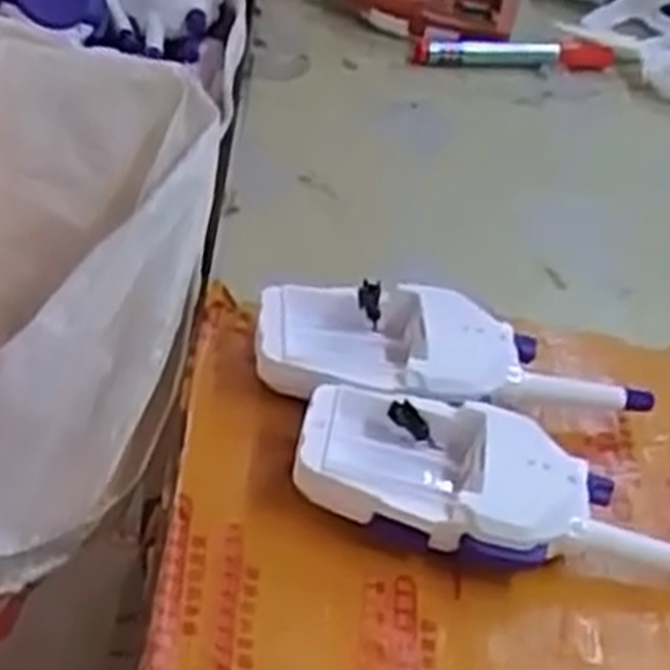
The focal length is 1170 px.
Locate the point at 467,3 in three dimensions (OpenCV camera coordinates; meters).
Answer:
(0.086, -0.215, 0.768)

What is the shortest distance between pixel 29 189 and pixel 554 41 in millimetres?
376

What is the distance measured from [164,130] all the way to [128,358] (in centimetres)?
11.4

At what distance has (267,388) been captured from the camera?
0.485m

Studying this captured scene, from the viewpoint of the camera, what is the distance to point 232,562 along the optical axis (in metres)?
0.419

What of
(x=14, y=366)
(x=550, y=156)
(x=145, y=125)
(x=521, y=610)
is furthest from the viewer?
(x=550, y=156)

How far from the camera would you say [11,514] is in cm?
48.7

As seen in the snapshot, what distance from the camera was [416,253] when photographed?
69.0 centimetres

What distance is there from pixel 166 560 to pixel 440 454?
11.5 centimetres

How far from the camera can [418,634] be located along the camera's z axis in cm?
41.3

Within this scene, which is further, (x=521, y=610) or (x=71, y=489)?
(x=71, y=489)

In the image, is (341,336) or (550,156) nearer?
(341,336)

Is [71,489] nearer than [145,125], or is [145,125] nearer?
[71,489]

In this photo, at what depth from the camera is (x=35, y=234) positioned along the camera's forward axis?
1.882 ft

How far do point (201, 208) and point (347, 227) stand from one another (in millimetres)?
119

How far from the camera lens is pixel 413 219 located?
0.698 m

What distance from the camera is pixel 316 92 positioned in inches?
28.85

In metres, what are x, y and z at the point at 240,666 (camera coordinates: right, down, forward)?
(-0.032, 0.112, 0.390)

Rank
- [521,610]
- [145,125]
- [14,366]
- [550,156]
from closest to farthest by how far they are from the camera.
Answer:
[521,610] < [14,366] < [145,125] < [550,156]

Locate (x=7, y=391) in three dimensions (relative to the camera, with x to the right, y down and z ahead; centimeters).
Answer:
(-13.7, 2.4, 48.5)

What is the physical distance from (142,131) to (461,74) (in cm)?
28.1

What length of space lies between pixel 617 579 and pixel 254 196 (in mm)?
319

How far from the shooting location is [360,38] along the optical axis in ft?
2.476
